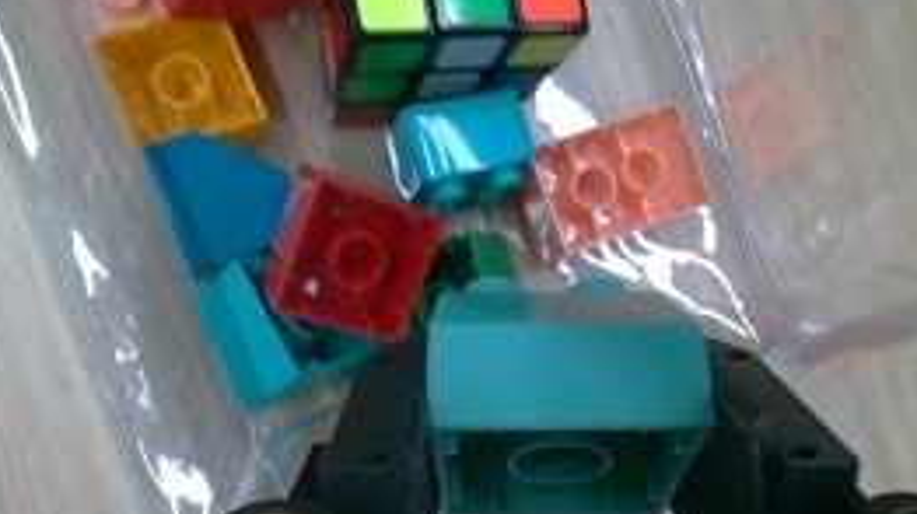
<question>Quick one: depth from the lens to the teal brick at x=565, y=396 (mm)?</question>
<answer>81 millimetres.</answer>
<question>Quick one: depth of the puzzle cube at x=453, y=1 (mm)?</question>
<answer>164 millimetres.</answer>
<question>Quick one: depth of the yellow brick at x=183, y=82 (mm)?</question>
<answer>186 millimetres.</answer>
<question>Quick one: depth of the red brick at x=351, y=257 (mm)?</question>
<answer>173 millimetres.</answer>
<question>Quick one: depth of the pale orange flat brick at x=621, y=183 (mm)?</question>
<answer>210 millimetres.</answer>
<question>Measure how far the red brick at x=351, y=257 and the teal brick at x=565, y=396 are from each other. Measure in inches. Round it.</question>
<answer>4 inches.</answer>
